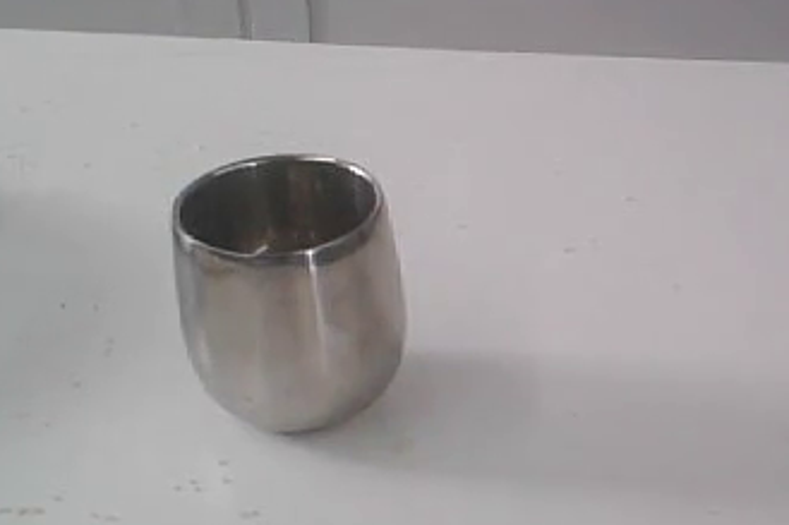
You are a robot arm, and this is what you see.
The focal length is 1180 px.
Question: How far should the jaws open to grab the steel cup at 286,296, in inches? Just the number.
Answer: 2.8

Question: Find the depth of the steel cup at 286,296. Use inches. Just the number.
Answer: 14.3

